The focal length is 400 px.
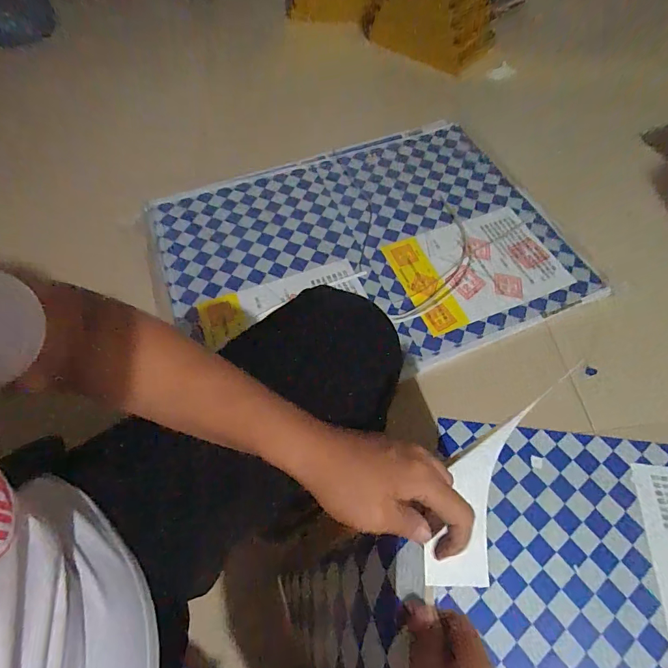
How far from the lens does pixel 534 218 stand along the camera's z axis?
1.01 m

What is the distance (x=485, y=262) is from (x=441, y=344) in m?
0.25

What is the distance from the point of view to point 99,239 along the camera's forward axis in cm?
103.2

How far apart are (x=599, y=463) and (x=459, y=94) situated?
131.1cm

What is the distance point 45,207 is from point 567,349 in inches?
50.91

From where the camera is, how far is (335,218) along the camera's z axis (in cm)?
104.2

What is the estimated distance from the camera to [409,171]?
44.30 inches

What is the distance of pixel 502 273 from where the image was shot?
0.94 m

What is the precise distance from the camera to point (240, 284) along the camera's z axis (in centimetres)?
93.8

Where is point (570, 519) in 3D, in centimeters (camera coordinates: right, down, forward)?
(40.8, 32.0, 69.8)

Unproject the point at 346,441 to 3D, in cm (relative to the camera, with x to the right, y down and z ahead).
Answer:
(0.9, 7.9, 30.0)

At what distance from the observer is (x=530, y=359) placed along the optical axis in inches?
33.25

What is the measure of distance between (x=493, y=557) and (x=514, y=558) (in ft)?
0.11

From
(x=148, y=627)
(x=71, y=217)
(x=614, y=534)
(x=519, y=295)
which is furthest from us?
(x=71, y=217)

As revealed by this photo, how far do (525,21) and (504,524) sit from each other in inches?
56.30

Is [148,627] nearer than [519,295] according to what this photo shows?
Yes

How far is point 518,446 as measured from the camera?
0.76 meters

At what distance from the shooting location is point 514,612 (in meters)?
0.63

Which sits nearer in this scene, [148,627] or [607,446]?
[148,627]

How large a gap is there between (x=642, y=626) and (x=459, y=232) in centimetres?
82.5

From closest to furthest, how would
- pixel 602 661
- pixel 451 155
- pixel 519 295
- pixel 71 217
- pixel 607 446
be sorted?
pixel 602 661 < pixel 607 446 < pixel 519 295 < pixel 71 217 < pixel 451 155

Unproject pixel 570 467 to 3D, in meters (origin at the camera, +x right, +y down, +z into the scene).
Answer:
(0.434, 0.244, 0.740)

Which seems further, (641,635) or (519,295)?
(519,295)
